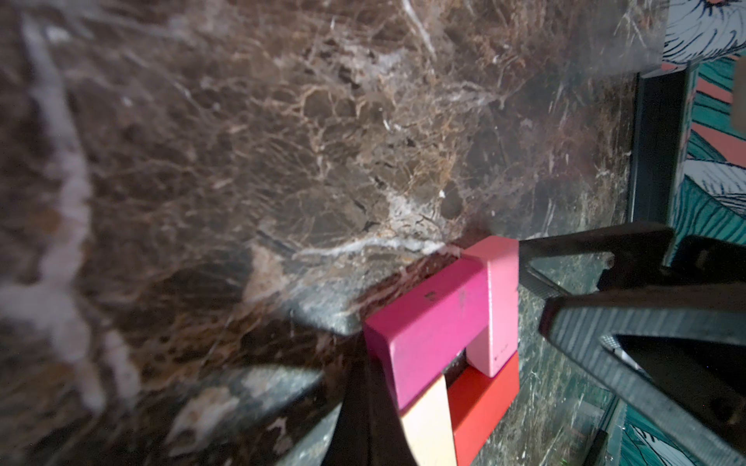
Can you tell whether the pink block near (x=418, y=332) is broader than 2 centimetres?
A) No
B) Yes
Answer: B
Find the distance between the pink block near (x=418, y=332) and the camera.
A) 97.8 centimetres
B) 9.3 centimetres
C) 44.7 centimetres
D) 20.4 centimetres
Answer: B
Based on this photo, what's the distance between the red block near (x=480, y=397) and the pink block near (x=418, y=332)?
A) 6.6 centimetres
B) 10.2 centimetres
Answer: A
